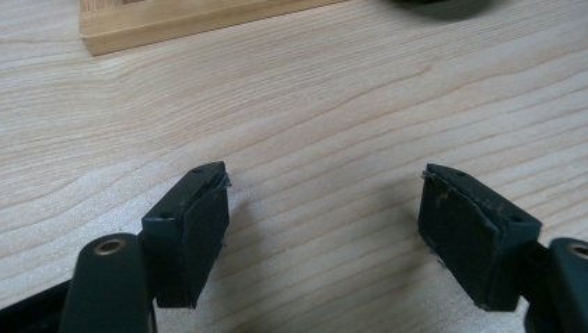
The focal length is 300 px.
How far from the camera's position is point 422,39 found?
155 millimetres

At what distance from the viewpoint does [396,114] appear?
0.13 m

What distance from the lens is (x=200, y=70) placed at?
0.471 ft

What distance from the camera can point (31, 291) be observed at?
0.10m

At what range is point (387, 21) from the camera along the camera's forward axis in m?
0.16

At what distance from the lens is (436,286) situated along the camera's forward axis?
0.10 m

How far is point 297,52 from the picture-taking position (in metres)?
0.15

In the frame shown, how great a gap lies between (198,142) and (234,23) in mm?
72

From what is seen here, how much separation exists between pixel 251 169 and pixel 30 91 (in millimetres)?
110

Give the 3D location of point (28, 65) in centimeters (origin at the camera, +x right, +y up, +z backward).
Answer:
(-12.6, 4.8, -14.4)

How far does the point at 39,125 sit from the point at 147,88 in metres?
0.05

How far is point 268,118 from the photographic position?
0.13 m

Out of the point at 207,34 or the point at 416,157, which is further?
the point at 207,34

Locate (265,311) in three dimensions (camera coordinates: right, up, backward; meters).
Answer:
(-0.009, -0.046, -0.096)

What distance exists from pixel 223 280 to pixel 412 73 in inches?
4.83

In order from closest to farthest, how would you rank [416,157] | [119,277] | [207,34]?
[119,277], [416,157], [207,34]

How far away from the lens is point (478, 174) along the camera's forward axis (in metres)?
0.12

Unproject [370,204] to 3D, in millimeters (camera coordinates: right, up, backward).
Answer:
(28, -14, -113)

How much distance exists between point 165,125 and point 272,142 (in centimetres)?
4.6

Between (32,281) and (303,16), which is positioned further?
(303,16)

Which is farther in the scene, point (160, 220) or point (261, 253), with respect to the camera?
point (261, 253)

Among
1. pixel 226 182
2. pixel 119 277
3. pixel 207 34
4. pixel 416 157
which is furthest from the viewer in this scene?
pixel 207 34

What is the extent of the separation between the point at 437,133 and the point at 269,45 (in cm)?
9.0
